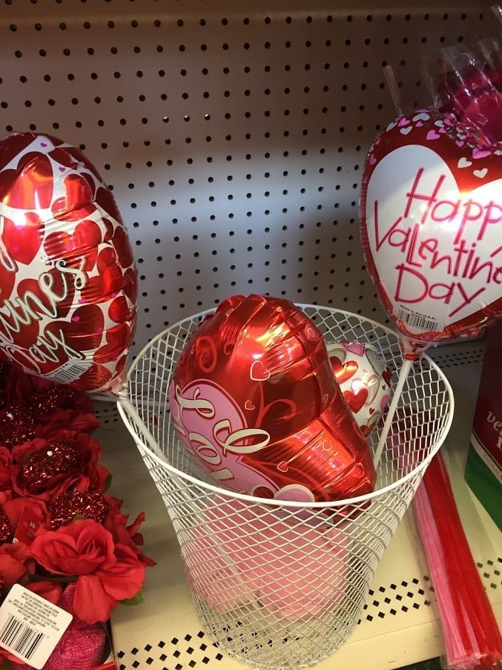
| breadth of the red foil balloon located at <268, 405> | 17.5 cm |
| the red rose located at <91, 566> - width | 8.7 cm |
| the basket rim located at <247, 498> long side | 26.1 cm |
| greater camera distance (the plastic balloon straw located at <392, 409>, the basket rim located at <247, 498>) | the plastic balloon straw |
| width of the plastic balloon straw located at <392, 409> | 0.6 cm |
